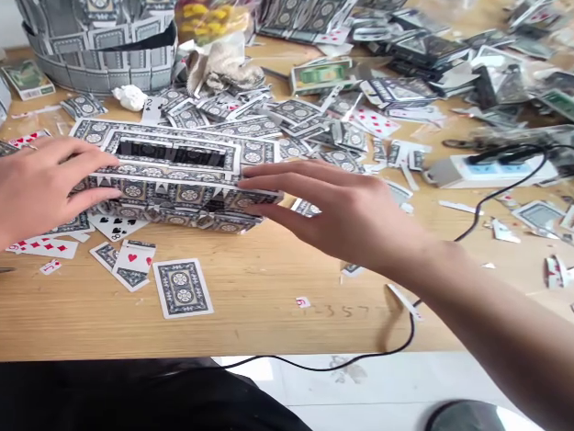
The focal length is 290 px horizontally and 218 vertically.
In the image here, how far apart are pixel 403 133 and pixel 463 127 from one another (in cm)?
11.0

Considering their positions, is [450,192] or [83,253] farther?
[450,192]

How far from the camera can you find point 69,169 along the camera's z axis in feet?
0.61

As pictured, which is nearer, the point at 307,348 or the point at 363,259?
the point at 363,259

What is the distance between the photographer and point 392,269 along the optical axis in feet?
0.91

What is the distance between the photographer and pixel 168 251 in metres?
0.33

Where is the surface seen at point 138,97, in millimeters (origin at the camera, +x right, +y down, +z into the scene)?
(-214, -245, 419)

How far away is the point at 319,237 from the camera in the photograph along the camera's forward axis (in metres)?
0.28

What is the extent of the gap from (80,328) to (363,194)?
0.31 meters

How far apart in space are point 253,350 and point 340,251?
17.1cm

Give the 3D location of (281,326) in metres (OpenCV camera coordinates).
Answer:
(-0.004, 0.163, 0.343)

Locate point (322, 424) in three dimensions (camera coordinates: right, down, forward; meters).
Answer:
(0.113, 0.877, 0.990)

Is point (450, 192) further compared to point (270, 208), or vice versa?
point (450, 192)

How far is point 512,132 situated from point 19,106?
2.543 feet

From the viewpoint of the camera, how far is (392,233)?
10.50 inches

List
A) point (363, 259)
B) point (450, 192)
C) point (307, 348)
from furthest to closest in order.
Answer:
point (450, 192) > point (307, 348) > point (363, 259)

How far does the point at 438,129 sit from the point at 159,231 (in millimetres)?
494

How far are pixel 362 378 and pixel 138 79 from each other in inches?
52.24

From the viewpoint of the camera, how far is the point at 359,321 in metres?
0.39

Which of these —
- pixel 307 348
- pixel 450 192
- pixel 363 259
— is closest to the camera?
pixel 363 259

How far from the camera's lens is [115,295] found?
0.27 metres

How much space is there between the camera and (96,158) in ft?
0.68

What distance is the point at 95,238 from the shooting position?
297 mm
